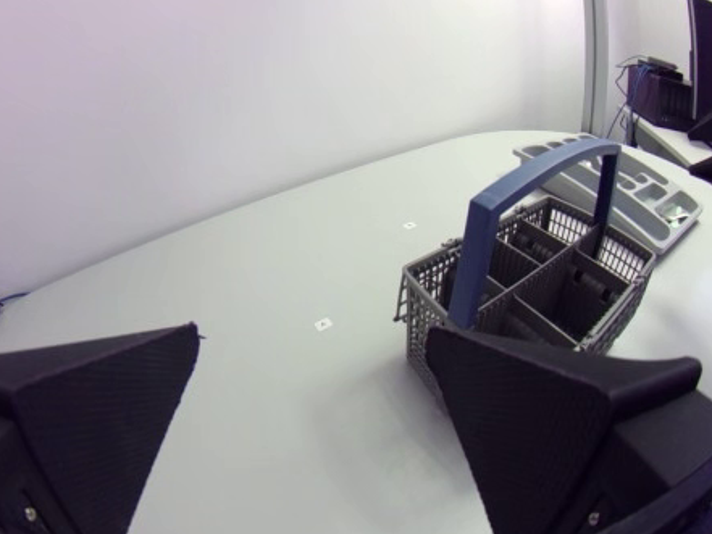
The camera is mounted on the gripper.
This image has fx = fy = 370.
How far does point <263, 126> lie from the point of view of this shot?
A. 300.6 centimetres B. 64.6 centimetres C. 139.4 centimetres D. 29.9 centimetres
B

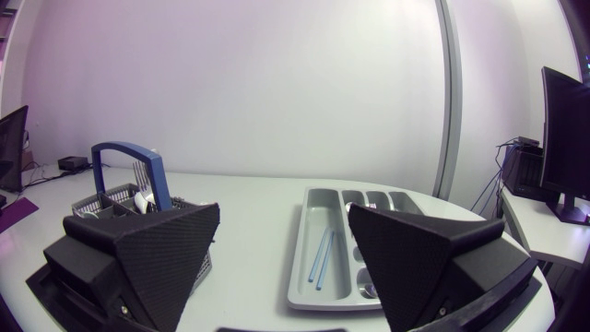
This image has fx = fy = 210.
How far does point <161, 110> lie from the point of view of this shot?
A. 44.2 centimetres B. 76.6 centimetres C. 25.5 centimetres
B

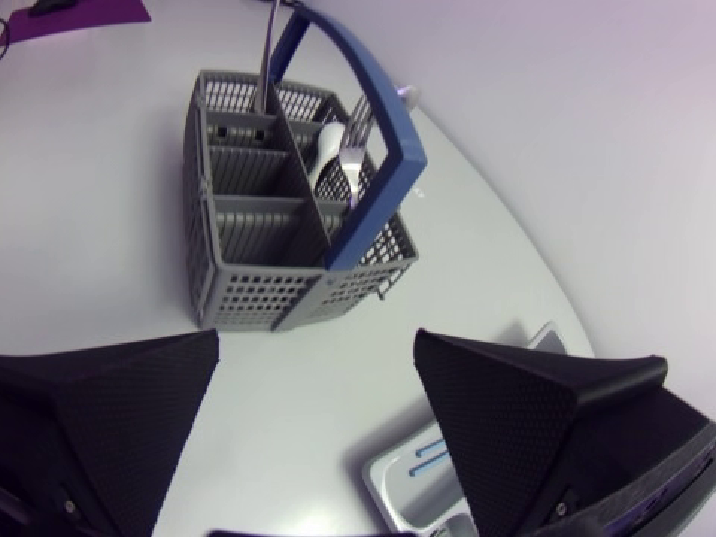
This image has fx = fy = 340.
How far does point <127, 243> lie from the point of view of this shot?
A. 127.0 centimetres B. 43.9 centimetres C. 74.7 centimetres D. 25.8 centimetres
D

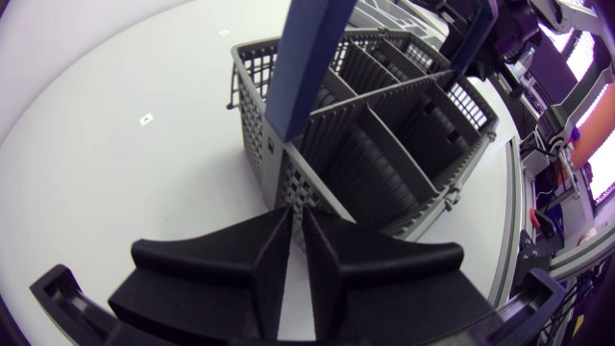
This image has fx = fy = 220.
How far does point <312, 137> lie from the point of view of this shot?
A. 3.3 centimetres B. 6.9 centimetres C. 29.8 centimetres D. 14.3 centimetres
D

